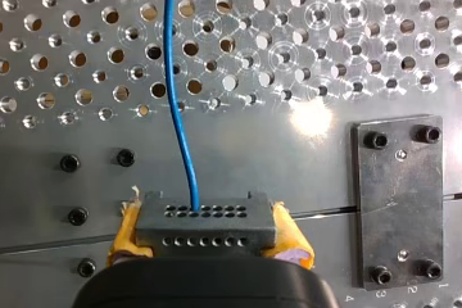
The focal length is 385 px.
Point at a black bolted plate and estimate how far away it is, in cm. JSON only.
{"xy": [399, 198], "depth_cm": 22.4}
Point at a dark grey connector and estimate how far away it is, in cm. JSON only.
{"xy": [208, 215], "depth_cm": 12.0}
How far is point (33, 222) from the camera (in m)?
0.217
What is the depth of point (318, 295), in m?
0.078
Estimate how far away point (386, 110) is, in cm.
22.0
